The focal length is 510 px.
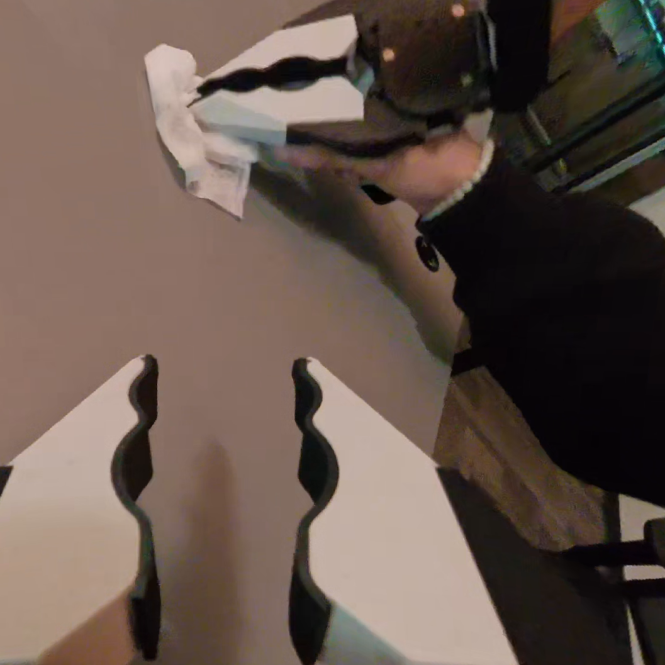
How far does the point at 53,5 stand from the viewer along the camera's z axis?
266mm

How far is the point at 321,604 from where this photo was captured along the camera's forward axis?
0.217 feet

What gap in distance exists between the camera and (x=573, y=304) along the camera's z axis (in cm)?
36.5

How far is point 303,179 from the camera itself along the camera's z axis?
387 millimetres

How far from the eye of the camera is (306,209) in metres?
0.374

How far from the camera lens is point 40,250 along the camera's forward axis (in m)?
0.201

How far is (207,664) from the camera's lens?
7.05 inches

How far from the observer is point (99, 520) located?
73 millimetres

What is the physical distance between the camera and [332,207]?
0.403 meters
